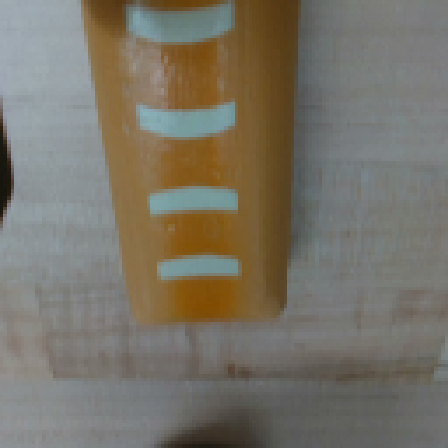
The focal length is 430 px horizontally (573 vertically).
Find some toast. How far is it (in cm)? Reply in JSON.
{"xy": [201, 159], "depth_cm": 9.1}
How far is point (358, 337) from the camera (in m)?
0.15
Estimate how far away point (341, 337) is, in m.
0.15
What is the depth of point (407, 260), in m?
0.13
